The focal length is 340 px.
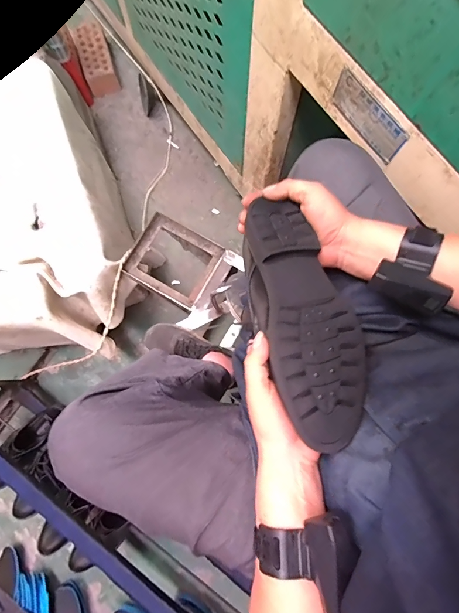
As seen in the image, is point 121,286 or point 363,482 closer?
point 363,482

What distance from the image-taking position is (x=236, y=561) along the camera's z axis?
14.07 inches

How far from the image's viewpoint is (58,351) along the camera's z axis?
108.3 cm

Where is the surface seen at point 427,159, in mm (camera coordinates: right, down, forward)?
(248, -185, 421)

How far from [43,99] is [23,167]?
0.220 metres

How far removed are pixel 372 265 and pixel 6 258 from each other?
0.809 meters

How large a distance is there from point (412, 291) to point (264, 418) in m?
0.185

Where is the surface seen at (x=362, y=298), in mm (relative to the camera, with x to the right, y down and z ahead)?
(160, -10, 406)

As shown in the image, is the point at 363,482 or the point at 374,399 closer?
the point at 363,482

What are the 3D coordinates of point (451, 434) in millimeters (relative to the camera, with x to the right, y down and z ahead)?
(128, 74, 194)

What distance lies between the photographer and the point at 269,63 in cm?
56.9

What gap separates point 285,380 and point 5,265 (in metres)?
0.767

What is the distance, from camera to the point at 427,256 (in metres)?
0.336

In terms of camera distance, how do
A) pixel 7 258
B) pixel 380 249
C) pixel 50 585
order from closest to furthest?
pixel 380 249
pixel 7 258
pixel 50 585

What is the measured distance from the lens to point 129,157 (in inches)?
48.26

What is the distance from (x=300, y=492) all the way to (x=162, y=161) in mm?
1196

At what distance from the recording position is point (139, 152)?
1232 mm

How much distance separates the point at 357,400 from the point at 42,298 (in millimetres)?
724

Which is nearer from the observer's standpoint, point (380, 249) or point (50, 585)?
point (380, 249)

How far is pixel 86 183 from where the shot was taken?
2.889 ft

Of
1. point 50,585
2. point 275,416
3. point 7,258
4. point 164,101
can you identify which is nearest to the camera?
point 275,416

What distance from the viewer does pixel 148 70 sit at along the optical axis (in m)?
1.135

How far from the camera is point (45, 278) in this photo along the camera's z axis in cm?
78.4
